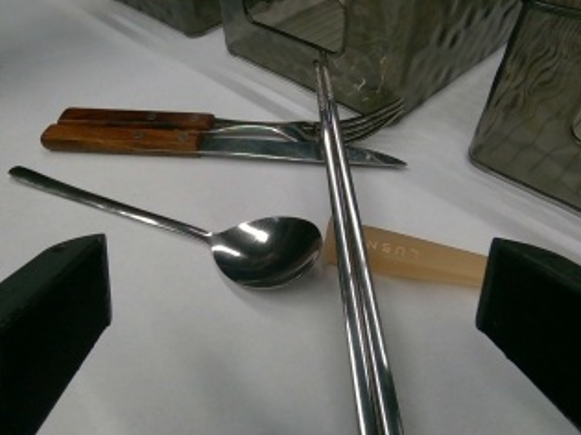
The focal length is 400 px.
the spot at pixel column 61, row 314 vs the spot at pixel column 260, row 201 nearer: spot at pixel column 61, row 314
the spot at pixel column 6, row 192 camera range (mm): 206
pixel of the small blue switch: small blue switch not found
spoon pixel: column 249, row 246
